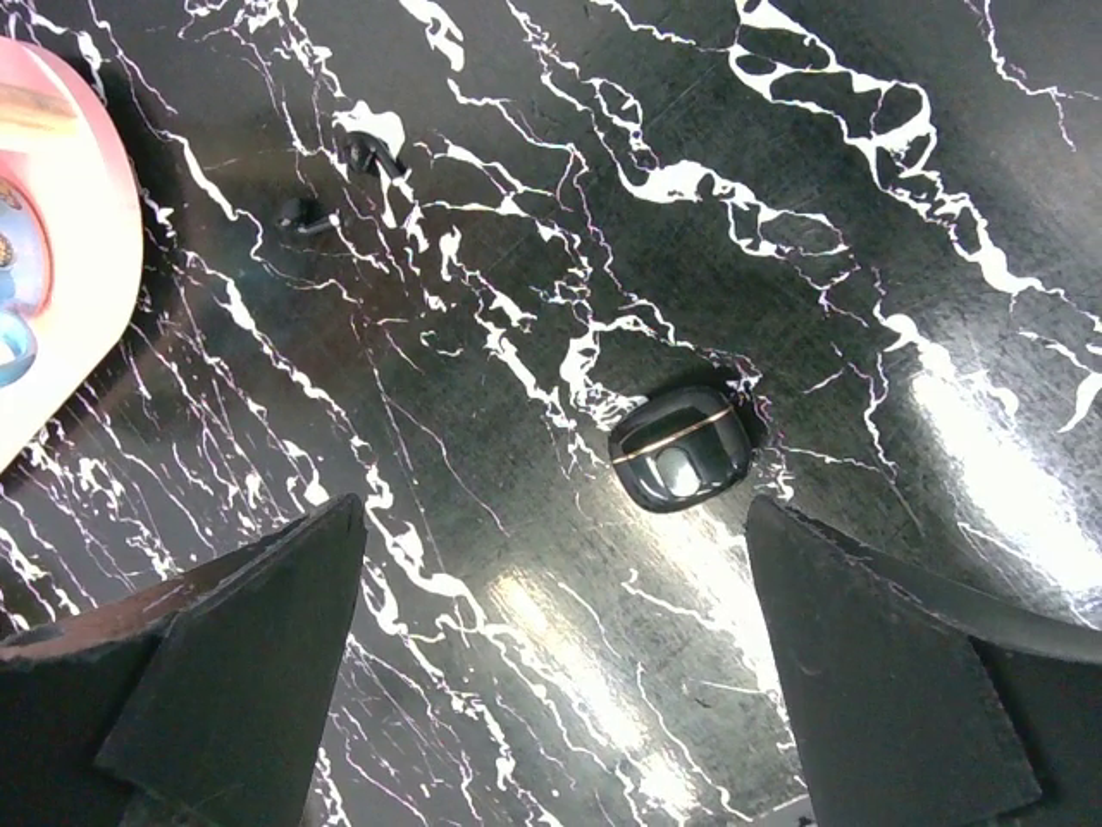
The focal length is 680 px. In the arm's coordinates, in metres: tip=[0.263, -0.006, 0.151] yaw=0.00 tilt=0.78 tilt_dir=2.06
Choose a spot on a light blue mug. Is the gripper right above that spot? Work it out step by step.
Light blue mug: at (24, 250)
Spot straight below the gripper: (686, 413)
Offset right in the image: about -0.344 m
Offset up in the image: about 0.069 m
Image right, in the arm's axes = (cos(yaw), sin(yaw)) = (cos(0.00), sin(0.00)) = (1.000, 0.000)
Image up, in the arm's axes = (-sin(yaw), cos(yaw)) = (0.000, 1.000)
Move = offset right * image right + offset up * image up = -0.344 * (1.000, 0.000) + 0.069 * (0.000, 1.000) = (-0.344, 0.069) m
Goal = tip + move = (0.263, -0.006) + (-0.344, 0.069) = (-0.081, 0.063) m
Length of the move = sqrt((-0.344)^2 + 0.069^2) = 0.351 m
Lined up (within 0.02 m)? 0.351 >= 0.02, so no
